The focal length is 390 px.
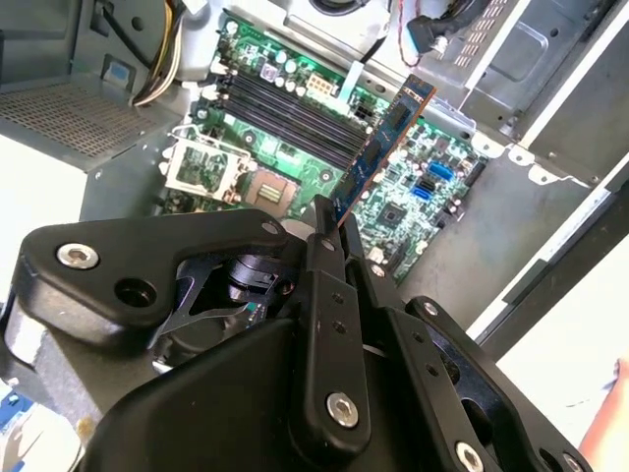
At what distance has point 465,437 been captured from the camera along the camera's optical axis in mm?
67

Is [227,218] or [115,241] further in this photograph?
[227,218]

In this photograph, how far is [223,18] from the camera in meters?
0.30

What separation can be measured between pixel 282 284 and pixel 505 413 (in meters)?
0.07

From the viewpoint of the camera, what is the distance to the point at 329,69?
310 millimetres

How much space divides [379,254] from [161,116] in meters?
0.23

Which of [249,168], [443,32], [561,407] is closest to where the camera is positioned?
[443,32]

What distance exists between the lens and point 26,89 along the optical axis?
0.25 metres

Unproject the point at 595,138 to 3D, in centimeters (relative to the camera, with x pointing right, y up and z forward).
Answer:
(17.3, 5.9, 23.6)

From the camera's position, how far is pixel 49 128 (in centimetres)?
22.7

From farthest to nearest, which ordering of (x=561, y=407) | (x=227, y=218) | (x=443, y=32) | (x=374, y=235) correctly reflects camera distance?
1. (x=561, y=407)
2. (x=374, y=235)
3. (x=443, y=32)
4. (x=227, y=218)

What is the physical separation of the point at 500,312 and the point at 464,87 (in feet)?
0.42

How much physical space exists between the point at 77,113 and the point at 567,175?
0.981 feet

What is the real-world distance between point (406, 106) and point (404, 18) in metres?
0.20

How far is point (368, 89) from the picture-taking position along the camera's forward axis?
1.033ft

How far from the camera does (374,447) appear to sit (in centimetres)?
6.5

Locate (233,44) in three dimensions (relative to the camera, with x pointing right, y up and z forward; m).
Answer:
(-0.063, 0.149, 0.303)

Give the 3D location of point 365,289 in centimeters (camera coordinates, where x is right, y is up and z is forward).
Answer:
(1.6, -1.6, 11.7)

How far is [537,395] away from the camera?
712mm

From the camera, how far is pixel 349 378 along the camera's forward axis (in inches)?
2.78

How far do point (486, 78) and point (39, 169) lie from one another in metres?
0.32

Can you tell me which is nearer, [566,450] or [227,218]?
[566,450]

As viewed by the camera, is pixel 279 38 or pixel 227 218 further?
pixel 279 38
